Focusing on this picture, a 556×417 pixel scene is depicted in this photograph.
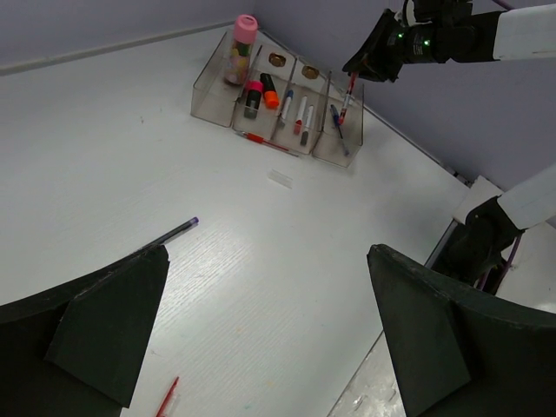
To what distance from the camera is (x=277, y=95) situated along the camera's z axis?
0.697m

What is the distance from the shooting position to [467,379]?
0.238ft

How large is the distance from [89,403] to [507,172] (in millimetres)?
847

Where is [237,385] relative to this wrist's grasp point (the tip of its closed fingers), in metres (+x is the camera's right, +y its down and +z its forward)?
(-0.042, 0.177, 0.230)

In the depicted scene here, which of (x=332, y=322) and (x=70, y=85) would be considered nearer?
(x=332, y=322)

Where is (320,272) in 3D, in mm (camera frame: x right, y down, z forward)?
(58, 86, 499)

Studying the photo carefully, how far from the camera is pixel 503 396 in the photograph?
65 millimetres

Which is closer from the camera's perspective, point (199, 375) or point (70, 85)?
point (199, 375)

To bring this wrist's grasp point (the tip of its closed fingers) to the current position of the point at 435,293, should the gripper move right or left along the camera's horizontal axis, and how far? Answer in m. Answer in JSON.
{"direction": "right", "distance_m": 0.047}

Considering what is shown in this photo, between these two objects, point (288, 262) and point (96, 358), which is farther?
point (288, 262)

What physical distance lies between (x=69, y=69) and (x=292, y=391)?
0.631m

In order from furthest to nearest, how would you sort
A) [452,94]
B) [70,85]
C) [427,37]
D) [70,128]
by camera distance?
[452,94] > [70,85] > [70,128] > [427,37]

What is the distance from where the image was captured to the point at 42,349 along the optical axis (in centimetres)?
7.3

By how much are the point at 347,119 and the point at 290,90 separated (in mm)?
141

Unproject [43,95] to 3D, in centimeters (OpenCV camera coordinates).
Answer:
(-38.1, -18.8, 53.9)

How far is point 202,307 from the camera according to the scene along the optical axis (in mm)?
418

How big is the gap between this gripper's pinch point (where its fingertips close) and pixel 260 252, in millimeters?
342

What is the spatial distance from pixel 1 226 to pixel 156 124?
270 millimetres

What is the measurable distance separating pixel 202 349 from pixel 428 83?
2.284ft

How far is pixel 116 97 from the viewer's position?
0.585m

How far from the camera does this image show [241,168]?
0.573 m

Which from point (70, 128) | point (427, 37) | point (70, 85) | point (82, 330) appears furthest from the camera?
point (70, 85)

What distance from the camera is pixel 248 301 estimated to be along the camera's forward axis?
0.440 m

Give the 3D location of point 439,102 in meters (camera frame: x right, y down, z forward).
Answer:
(0.349, -0.245, 0.743)

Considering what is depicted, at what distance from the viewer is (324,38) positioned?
83.7 cm

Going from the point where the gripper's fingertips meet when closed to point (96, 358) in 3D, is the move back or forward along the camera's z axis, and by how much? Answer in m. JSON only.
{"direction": "back", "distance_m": 0.055}
